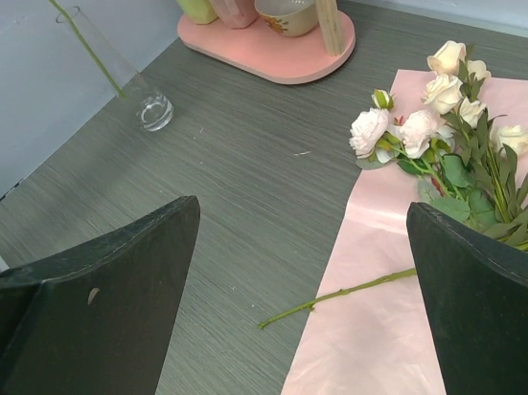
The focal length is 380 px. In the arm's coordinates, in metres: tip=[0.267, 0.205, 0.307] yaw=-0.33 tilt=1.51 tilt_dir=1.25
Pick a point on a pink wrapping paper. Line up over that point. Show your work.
Pink wrapping paper: at (365, 344)
Spot straight below the gripper: (376, 348)
Offset right in the picture ≈ -0.011 m
Offset up in the picture ≈ 0.004 m
Picture right, in the arm's axes = (cos(yaw), sin(yaw)) = (cos(-0.33), sin(-0.33)) = (0.946, -0.324)
Picture up, in the arm's axes = (-sin(yaw), cos(yaw)) = (0.324, 0.946)
Move = offset right · picture right + offset up · picture up = -0.011 · (0.946, -0.324) + 0.004 · (0.324, 0.946) = (-0.009, 0.007) m
Target = tip + move = (0.267, 0.205) + (-0.009, 0.007) = (0.258, 0.212) m
Length of the move = √((-0.009)² + 0.007²) = 0.011 m
Lined up to begin with (within 0.02 m)? 0.011 < 0.02, so yes
